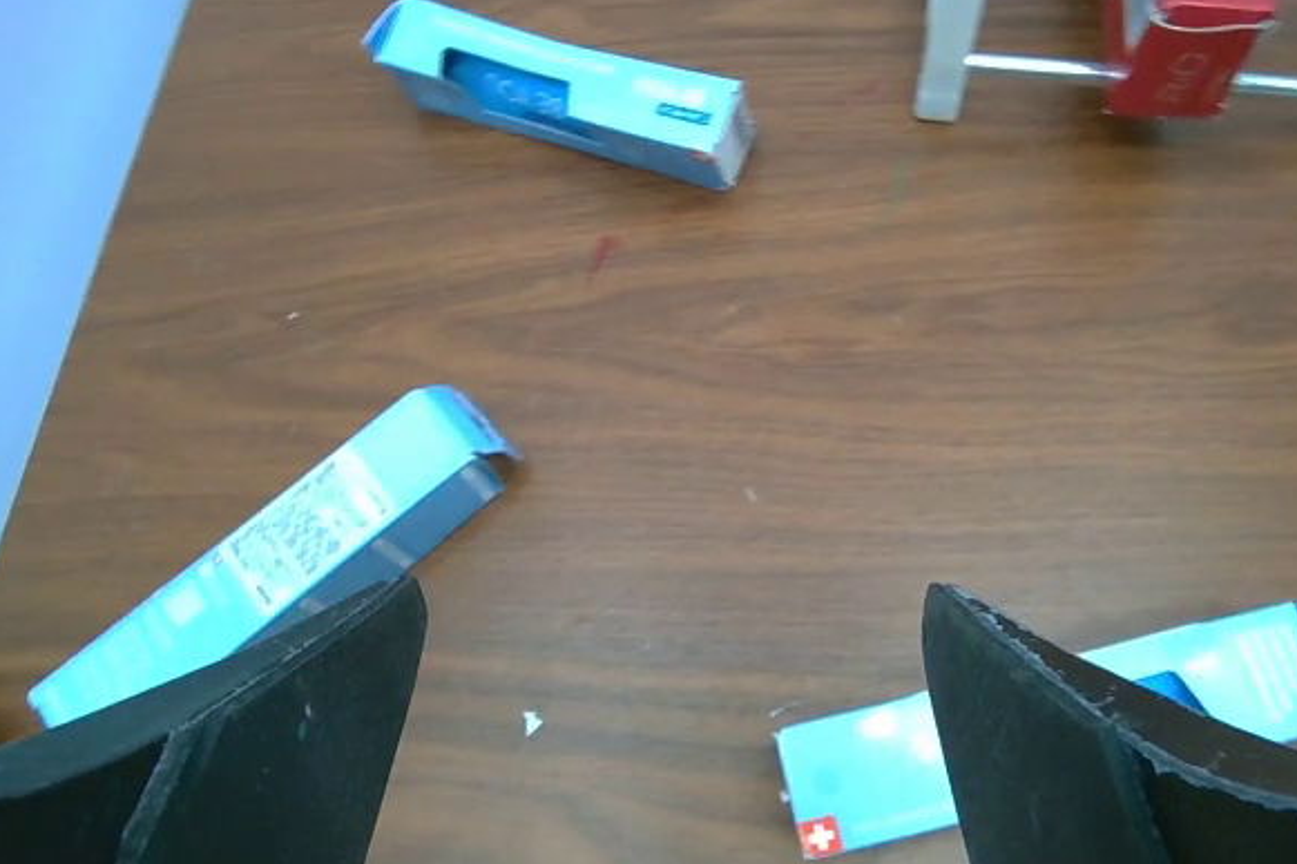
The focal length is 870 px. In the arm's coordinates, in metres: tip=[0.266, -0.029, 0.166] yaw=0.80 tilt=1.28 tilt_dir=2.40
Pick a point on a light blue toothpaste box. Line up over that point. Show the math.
Light blue toothpaste box: at (675, 121)
Going straight down, the gripper lands at: (737, 732)
Offset right in the image ≈ -0.018 m
Offset up in the image ≈ 0.224 m
Image right, in the arm's axes = (cos(yaw), sin(yaw)) = (cos(0.80), sin(0.80)) = (0.697, 0.717)
Image up, in the arm's axes = (-sin(yaw), cos(yaw)) = (-0.717, 0.697)
Move = offset right · image right + offset up · image up = -0.018 · (0.697, 0.717) + 0.224 · (-0.717, 0.697) = (-0.173, 0.143) m
New position = tip + move = (0.266, -0.029) + (-0.173, 0.143) = (0.093, 0.114) m
Length of the move = √((-0.173)² + 0.143²) = 0.224 m
Lined up already (within 0.02 m)? 0.224 ≥ 0.02, so no
